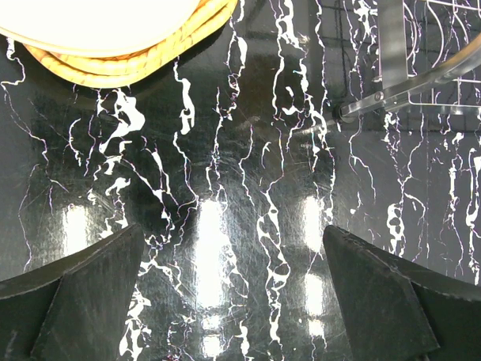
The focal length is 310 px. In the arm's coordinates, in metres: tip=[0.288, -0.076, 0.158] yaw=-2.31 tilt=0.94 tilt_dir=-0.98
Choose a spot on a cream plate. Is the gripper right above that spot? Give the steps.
Cream plate: pixel (92, 28)
Where the gripper would land: (188, 218)
Error right in the picture ≈ -0.076 m
Error up in the picture ≈ 0.124 m
Picture right, in the arm's axes = (cos(yaw), sin(yaw)) = (cos(-2.31), sin(-2.31)) = (-0.674, -0.739)
Picture up, in the arm's axes = (-sin(yaw), cos(yaw)) = (0.739, -0.674)
Move = error right * picture right + error up * picture up = -0.076 * (-0.674, -0.739) + 0.124 * (0.739, -0.674) = (0.143, -0.027) m
Goal = tip + move = (0.288, -0.076) + (0.143, -0.027) = (0.431, -0.103) m
Distance to move = sqrt(0.143^2 + (-0.027)^2) = 0.146 m
Lined up (within 0.02 m)? 0.146 >= 0.02, so no
